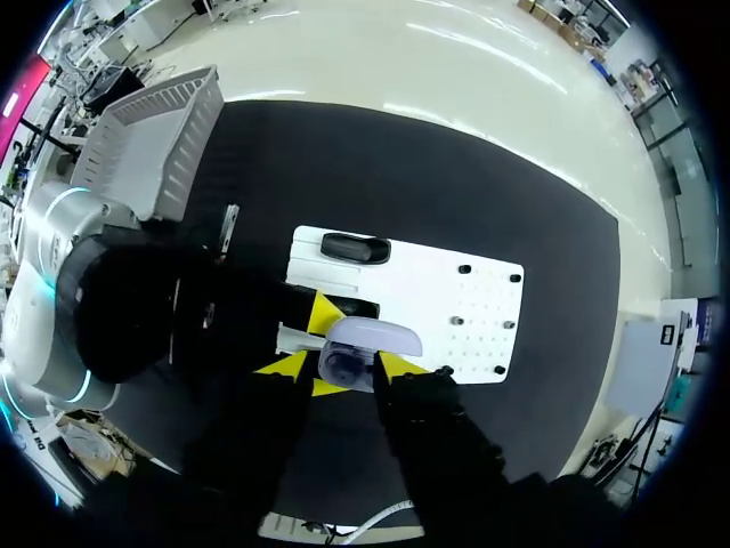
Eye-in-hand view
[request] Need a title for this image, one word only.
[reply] Workbench
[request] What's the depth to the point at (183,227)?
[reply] 0.265 metres
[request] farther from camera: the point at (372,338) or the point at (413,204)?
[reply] the point at (413,204)
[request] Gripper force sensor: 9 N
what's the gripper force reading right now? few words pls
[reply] 9 N
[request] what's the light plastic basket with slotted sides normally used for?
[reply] Holding or carrying small items
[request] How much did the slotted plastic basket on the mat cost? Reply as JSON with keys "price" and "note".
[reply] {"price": null, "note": "can't tell the price from a photo"}
